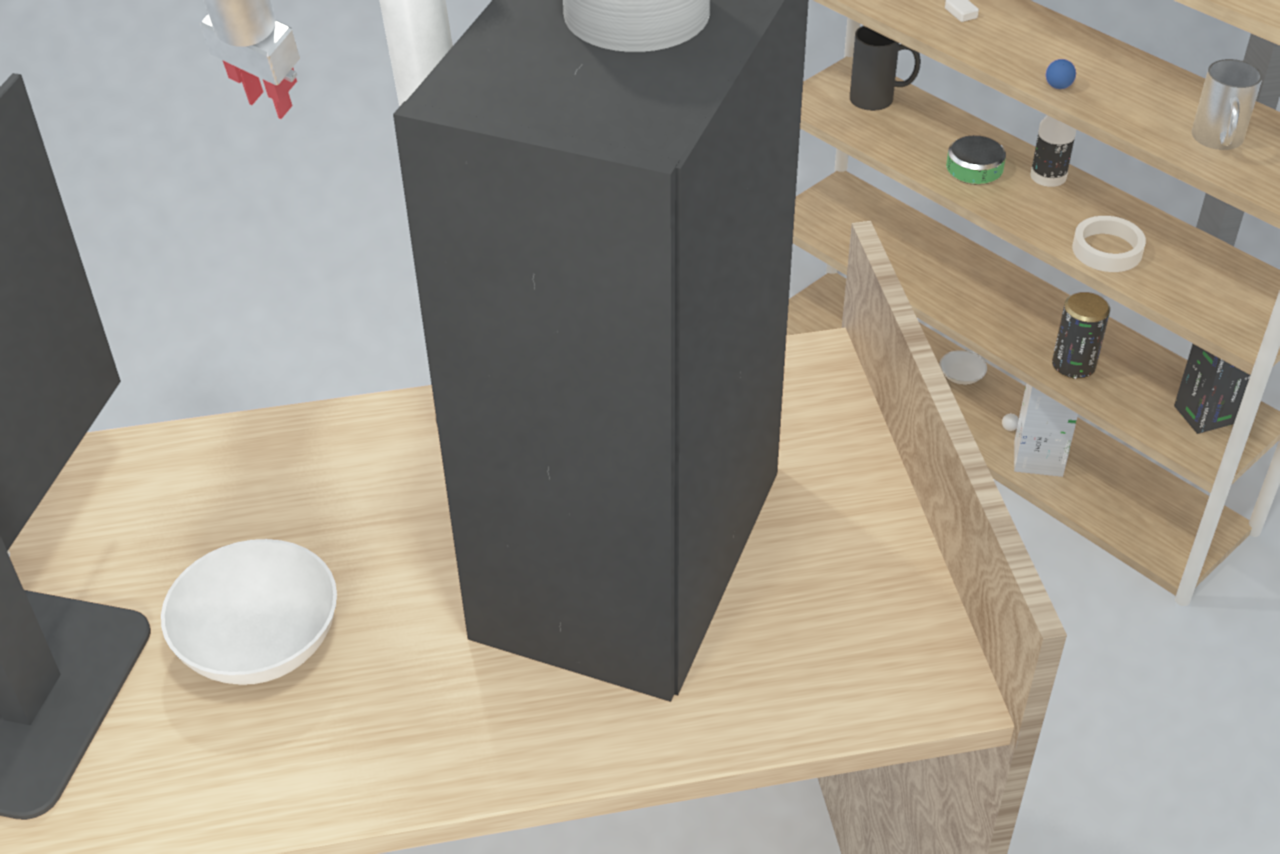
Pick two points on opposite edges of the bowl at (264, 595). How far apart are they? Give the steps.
Physical size ~ 14.4 cm
Endpoints: (192, 668), (309, 551)
Size in the image = sqrt((309 - 192)**2 + (668 - 551)**2) = 165 px
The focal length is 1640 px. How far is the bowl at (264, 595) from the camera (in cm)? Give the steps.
Distance = focal length * physical size / size in the image = 1640 * 14.4 / 165 = 143.1 cm
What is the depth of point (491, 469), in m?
1.29
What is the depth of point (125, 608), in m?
1.49
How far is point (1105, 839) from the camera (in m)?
2.18
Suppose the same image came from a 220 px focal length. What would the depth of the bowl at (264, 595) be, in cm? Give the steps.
Distance = focal length * physical size / size in the image = 220 * 14.4 / 165 = 19.2 cm
